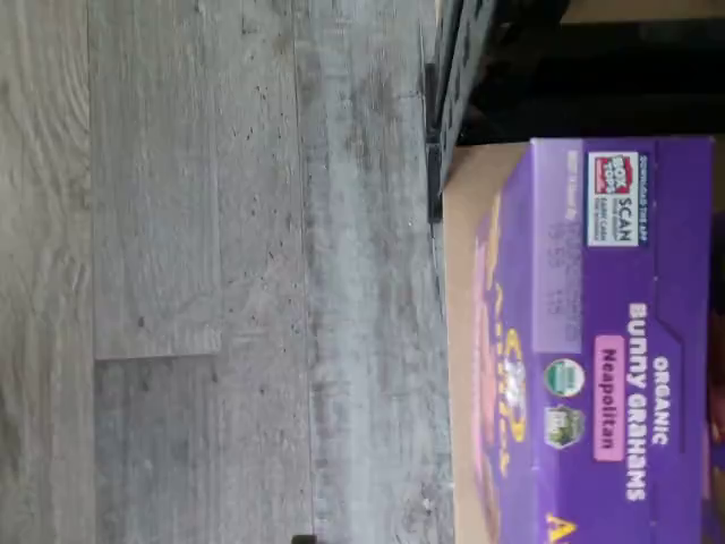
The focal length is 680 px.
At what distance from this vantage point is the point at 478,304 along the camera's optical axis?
31.2 centimetres

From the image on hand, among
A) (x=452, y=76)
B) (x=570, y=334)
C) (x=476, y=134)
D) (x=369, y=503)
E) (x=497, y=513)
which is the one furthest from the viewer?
(x=369, y=503)

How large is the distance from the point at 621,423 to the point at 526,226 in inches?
2.30

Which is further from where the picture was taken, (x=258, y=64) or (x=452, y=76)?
(x=258, y=64)

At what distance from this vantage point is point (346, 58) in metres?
0.472

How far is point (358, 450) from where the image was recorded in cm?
44.9

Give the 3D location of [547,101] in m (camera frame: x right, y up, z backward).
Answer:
(0.085, 0.088, -0.330)

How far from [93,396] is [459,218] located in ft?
0.884

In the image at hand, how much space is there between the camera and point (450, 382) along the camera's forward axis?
38.2 cm

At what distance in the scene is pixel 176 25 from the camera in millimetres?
476

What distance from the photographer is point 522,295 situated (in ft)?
0.637

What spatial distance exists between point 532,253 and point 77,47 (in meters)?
0.415

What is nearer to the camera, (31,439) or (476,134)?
(476,134)

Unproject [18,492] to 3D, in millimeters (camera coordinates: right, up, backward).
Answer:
(-233, -137, -453)

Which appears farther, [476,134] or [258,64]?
[258,64]

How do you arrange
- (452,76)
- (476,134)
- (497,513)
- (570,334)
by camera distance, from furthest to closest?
(476,134) > (452,76) > (497,513) > (570,334)

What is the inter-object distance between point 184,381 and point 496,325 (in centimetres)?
27.5

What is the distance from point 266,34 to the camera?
0.474m

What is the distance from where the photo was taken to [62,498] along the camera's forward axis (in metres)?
0.452

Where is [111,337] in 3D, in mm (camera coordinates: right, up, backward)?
(-175, -35, -460)

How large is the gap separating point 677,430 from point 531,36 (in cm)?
16.4

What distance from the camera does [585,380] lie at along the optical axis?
0.577 feet

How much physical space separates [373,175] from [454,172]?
0.091 meters
